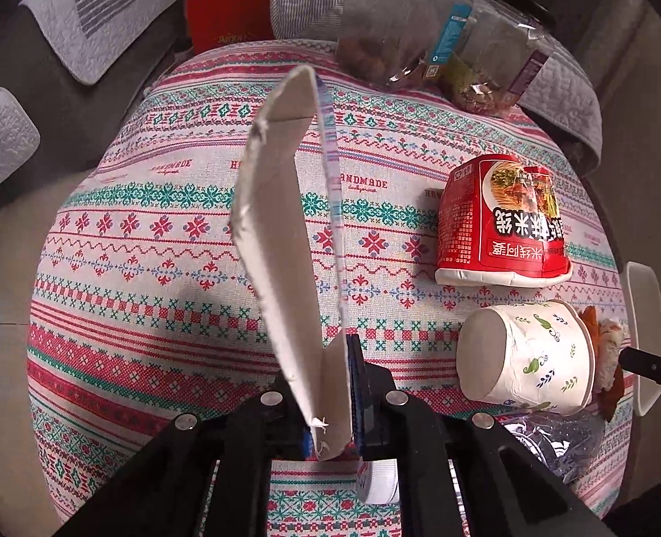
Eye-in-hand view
Of pixel (392, 243) and pixel (201, 430), the more remote from the camera is pixel (392, 243).
The depth offset of pixel (264, 49) relative to pixel (201, 157) is 5.5 centimeters.
Of pixel (417, 47) and pixel (97, 217), the one farther from the camera is pixel (417, 47).
